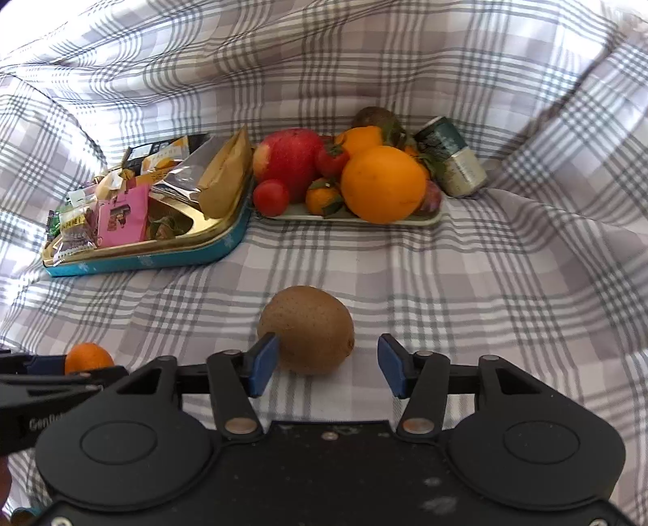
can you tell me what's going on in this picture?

a black gripper is reaching over a checked cloth with a round brown fruit in front of it, and behind that there's a tin of snacks and a tray of colourful fruit with a can.

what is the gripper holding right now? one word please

nothing

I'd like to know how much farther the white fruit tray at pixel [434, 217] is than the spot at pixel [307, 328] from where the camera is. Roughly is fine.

By about 110 mm.

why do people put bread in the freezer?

to keep it from going mouldy

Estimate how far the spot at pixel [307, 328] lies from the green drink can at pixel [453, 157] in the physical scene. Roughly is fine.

Just about 263 mm.

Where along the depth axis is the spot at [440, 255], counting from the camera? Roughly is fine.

Close to 252 mm.

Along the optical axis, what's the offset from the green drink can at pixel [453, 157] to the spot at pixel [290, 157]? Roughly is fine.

About -46 mm.

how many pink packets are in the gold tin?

there's one pink packet in it.

